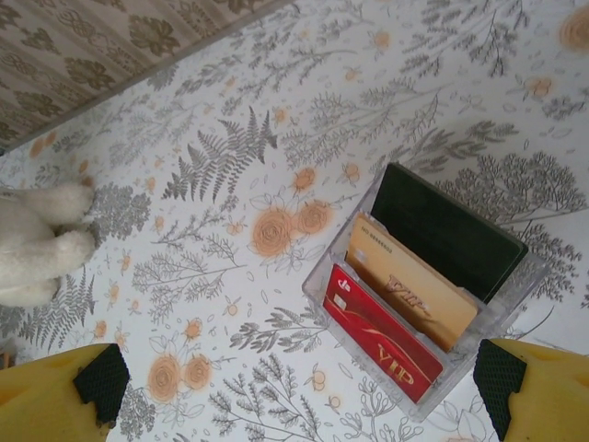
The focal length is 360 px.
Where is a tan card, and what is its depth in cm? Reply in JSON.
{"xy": [414, 295], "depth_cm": 21.1}
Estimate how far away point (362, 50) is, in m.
0.338
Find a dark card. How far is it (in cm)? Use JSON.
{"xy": [452, 241], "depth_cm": 19.7}
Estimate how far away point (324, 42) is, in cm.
36.3
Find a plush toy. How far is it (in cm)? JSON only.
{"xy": [38, 249], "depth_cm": 40.8}
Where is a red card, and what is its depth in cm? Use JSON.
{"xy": [377, 345], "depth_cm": 23.0}
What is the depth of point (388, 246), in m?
0.214
